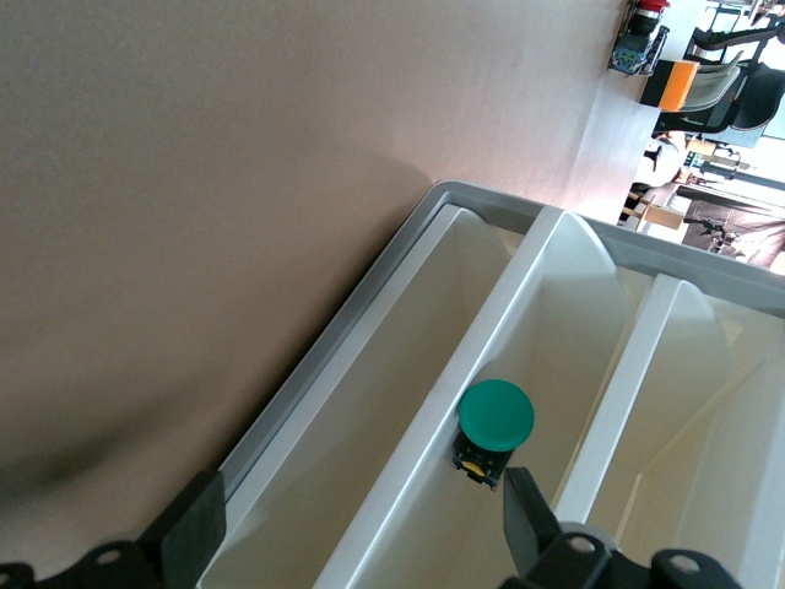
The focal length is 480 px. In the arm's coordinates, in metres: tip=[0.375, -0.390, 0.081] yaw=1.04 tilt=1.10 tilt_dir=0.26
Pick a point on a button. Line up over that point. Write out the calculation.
Button: at (494, 417)
Going straight down, the gripper lands at: (200, 365)
Gap right in the picture ≈ 0.072 m
Gap up in the picture ≈ -0.037 m
Picture right, in the arm's axes = (cos(yaw), sin(yaw)) = (cos(1.04), sin(1.04)) = (0.506, 0.862)
Picture up, in the arm's axes = (-sin(yaw), cos(yaw)) = (-0.862, 0.506)
Move = gap right * picture right + gap up * picture up = 0.072 * (0.506, 0.862) + (-0.037) * (-0.862, 0.506) = (0.068, 0.043) m
Target = tip + move = (0.375, -0.390) + (0.068, 0.043) = (0.443, -0.347) m
Distance to move = sqrt(0.068^2 + 0.043^2) = 0.080 m
Lined up before the move (within 0.02 m)? 0.080 >= 0.02, so no
